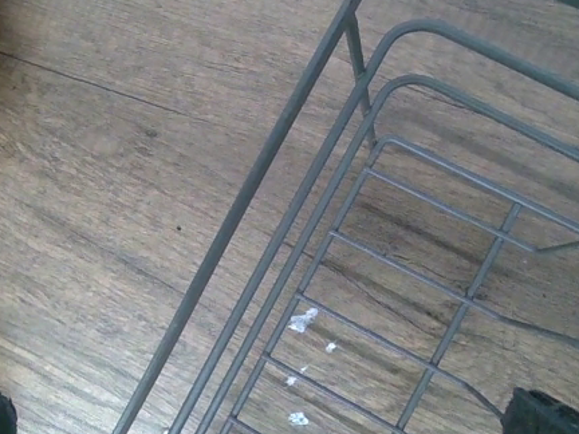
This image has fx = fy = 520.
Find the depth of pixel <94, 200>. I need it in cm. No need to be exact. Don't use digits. Twenty-six centimetres.
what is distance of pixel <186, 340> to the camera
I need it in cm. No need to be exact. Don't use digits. Twenty-four centimetres.
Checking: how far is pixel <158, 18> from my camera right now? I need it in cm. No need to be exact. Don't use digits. Twenty-six centimetres.
